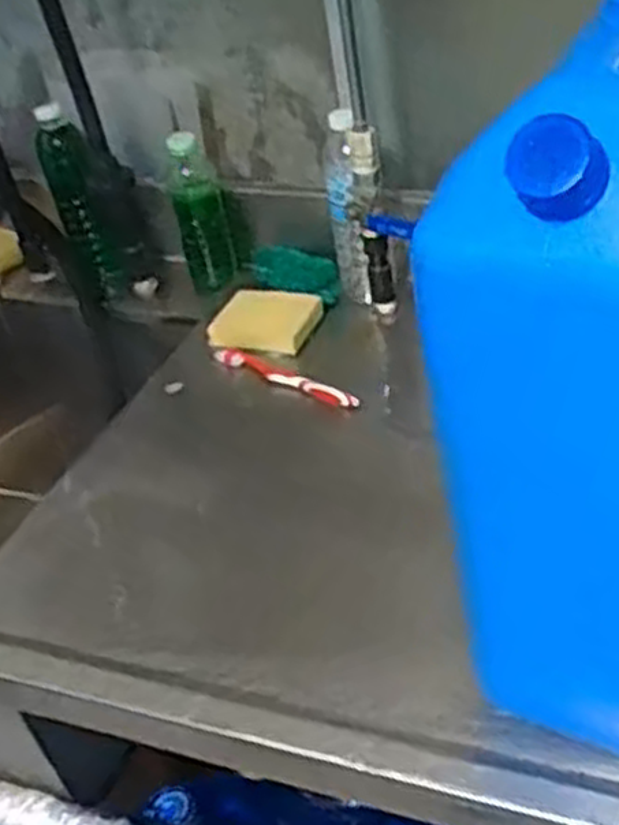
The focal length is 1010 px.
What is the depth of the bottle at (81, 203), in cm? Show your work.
Endpoints: (46, 103), (110, 297)
Physical span ≈ 24.4 cm
Span in pixels = √((110 − 46)² + (297 − 103)²) = 204 px
Distance from the camera = focal length × physical span ÷ span in pixels = 1010 × 24.4 ÷ 204 = 120.8 cm
